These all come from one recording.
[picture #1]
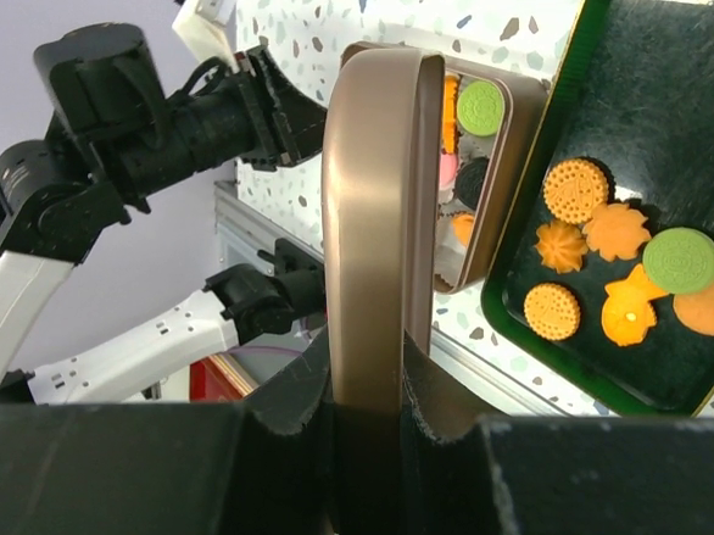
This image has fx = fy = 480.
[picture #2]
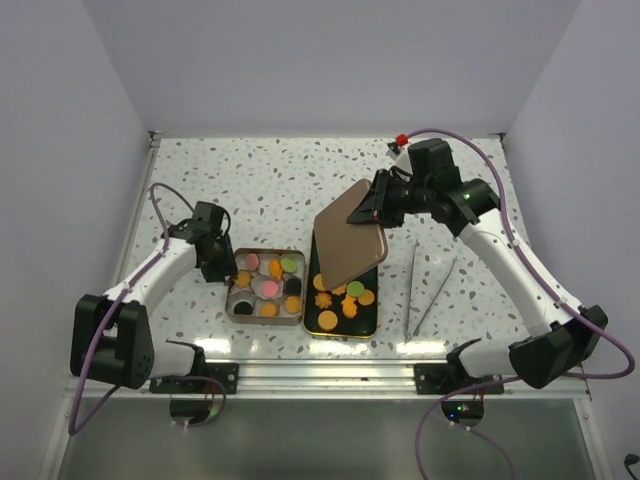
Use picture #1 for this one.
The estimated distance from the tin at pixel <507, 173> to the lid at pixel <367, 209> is 32.7 centimeters.
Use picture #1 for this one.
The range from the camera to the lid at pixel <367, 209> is 6.9 centimeters.
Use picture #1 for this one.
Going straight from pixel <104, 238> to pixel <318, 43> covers 43.9 centimeters.
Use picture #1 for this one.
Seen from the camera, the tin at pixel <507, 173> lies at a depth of 36.8 centimeters.
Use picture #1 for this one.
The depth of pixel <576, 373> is 38.8 centimeters.
